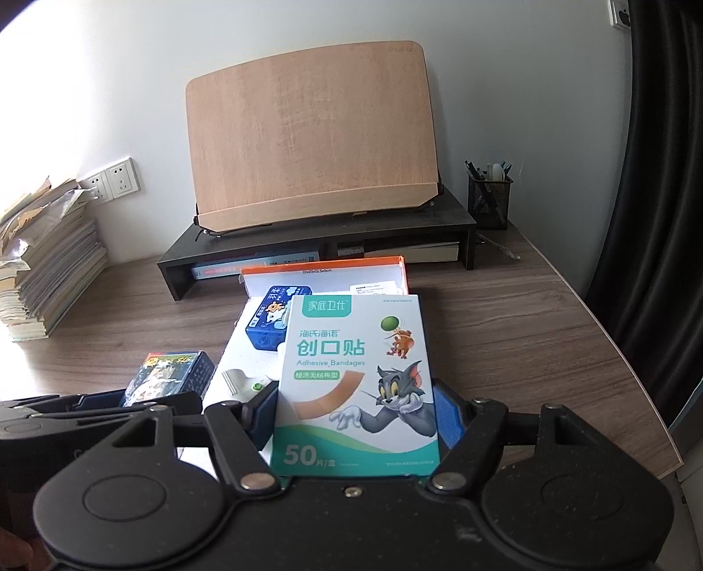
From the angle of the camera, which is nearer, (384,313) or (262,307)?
(384,313)

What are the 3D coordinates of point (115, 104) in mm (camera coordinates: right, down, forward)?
(-511, -438, 461)

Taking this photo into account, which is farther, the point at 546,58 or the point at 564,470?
the point at 546,58

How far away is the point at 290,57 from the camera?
1.266ft

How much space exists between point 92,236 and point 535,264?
954mm

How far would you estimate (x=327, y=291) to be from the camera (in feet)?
1.476

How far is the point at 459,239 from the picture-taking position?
46.0 cm

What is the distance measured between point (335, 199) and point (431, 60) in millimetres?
329

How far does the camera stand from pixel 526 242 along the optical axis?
51.6 cm

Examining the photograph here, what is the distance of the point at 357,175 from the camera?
459 mm

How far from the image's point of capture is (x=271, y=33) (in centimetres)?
41.9

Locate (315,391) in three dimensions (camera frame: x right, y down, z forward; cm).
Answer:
(-1.5, 3.3, 12.6)

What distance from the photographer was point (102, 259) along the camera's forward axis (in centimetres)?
65.3

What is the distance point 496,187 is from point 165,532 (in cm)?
61.0

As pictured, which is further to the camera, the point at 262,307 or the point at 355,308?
the point at 262,307

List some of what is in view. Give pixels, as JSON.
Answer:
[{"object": "mesh pen holder", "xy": [487, 202]}, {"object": "black curtain", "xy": [659, 175]}]

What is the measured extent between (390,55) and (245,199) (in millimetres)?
320

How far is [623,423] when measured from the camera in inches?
8.99
